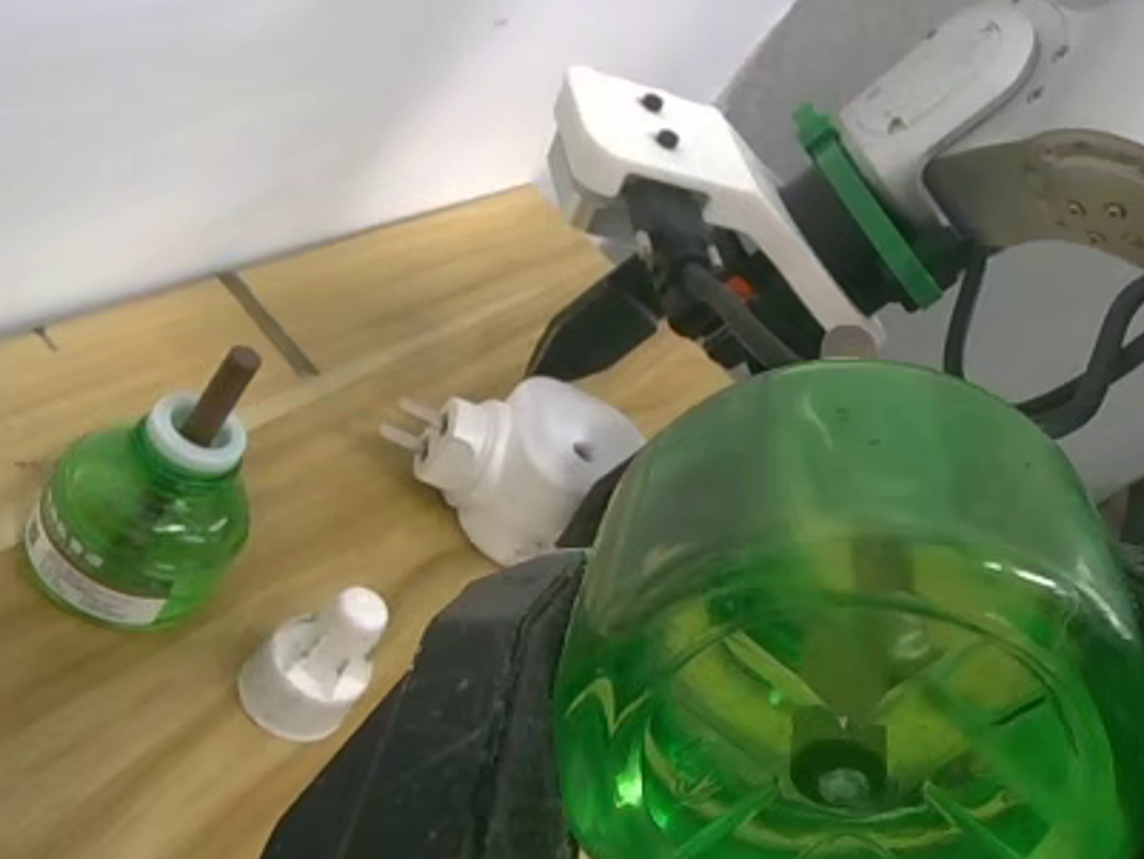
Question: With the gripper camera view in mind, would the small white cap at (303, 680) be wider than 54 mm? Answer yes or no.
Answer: no

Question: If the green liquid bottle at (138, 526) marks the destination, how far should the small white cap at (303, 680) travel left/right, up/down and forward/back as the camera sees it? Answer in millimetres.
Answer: left 32 mm, up 38 mm, back 17 mm

